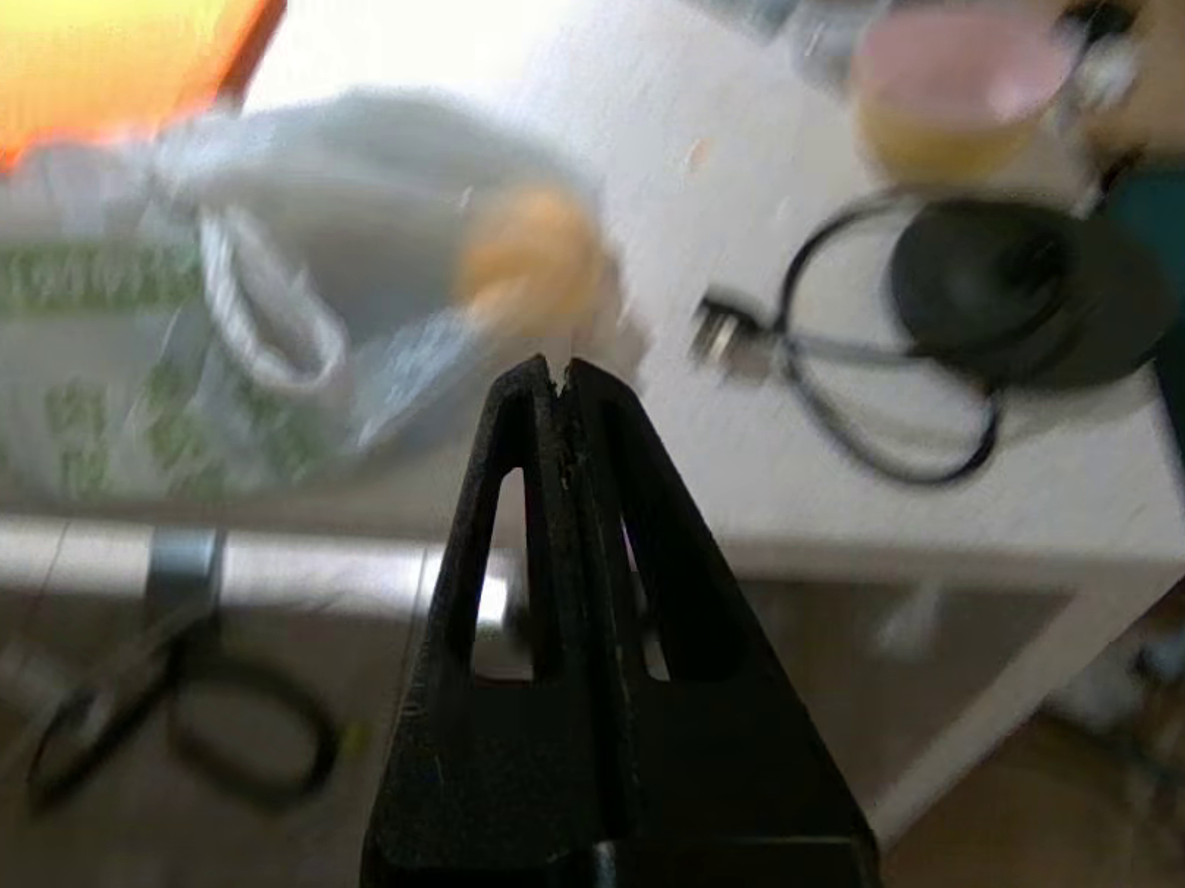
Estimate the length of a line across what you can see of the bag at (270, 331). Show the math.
Actual size ≈ 18.3 cm
Edges: (231, 118), (298, 481)
Size in pixels = √((298 - 231)² + (481 - 118)²) = 369 px
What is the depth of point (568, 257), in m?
0.471
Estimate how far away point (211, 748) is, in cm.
124.3
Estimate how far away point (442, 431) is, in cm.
48.7
